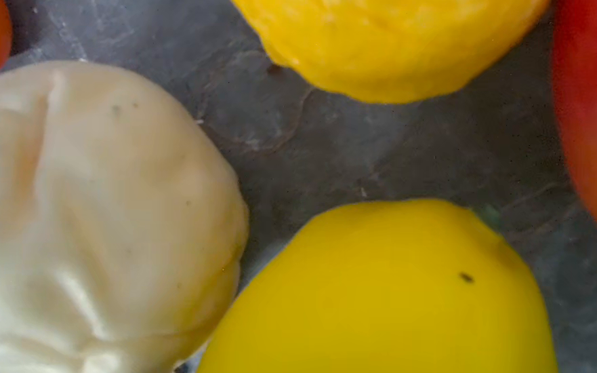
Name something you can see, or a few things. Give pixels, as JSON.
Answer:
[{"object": "smooth yellow lemon", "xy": [373, 308]}]

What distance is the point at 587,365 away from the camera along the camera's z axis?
4.02 inches

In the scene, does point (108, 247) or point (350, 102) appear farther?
point (350, 102)

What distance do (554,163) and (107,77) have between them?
94 mm

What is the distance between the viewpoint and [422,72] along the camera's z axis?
0.058m

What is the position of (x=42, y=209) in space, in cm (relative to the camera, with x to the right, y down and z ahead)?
(-4.2, 0.3, 8.2)

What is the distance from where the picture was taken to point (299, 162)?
0.120 metres

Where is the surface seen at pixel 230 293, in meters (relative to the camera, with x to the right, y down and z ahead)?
(-0.015, 0.023, 0.112)

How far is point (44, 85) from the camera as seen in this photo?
0.091 meters

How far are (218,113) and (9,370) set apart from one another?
0.222ft

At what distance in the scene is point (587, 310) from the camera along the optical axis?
98 millimetres

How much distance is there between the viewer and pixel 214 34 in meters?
0.120

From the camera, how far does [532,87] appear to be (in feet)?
0.289

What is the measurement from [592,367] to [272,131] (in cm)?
9.4

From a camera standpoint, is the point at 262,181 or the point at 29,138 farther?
the point at 262,181

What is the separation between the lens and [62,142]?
0.281ft

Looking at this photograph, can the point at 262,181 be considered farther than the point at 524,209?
Yes

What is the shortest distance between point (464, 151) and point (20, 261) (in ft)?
0.281
